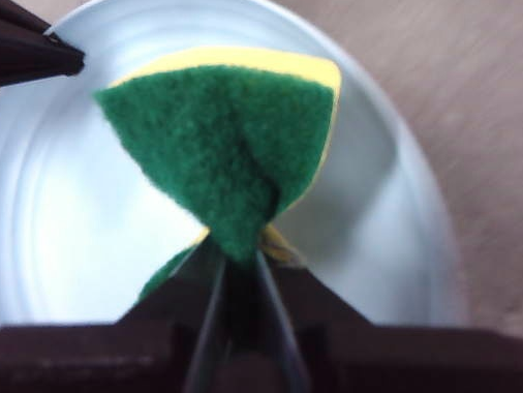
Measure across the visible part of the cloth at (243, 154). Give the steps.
Real size ~ 5.5 cm
Opposite edges: (117, 132), (320, 168)
Size in the image = sqrt((320 - 117)**2 + (168 - 132)**2) = 206 px
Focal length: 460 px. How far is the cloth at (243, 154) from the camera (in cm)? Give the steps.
Distance from the camera = focal length * real size / size in the image = 460 * 5.5 / 206 = 12.3 cm
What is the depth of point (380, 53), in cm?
35.0
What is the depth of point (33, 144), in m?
0.233
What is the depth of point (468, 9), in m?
0.350
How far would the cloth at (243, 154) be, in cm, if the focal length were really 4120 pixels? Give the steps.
Distance from the camera = focal length * real size / size in the image = 4120 * 5.5 / 206 = 110.0 cm
